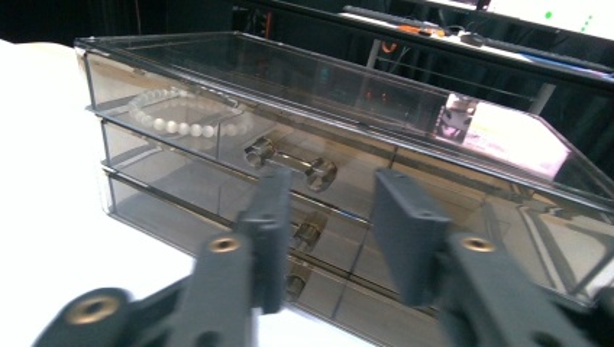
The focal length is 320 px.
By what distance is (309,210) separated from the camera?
13.8 cm

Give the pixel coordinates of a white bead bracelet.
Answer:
(180, 114)

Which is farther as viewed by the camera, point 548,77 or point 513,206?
point 548,77

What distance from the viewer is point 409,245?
75mm

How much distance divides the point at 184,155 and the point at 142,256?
0.07m

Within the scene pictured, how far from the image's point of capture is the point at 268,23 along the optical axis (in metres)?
1.77

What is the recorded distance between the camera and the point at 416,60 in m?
1.71

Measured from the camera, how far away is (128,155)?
0.547 ft

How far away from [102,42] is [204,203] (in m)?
0.09

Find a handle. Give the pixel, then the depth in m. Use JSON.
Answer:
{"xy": [290, 164], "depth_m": 0.131}

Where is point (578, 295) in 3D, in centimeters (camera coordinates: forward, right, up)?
(10.0, 8.7, -3.9)

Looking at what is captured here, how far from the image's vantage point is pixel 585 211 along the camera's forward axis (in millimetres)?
102

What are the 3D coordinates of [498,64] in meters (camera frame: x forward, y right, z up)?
(0.968, 0.596, 0.339)

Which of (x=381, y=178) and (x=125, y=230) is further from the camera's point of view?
(x=125, y=230)

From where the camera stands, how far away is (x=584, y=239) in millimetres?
105

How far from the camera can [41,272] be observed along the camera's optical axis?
156 millimetres

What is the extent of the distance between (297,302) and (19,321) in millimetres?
123

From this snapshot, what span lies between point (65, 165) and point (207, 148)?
158 millimetres

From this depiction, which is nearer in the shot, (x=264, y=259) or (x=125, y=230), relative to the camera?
(x=264, y=259)
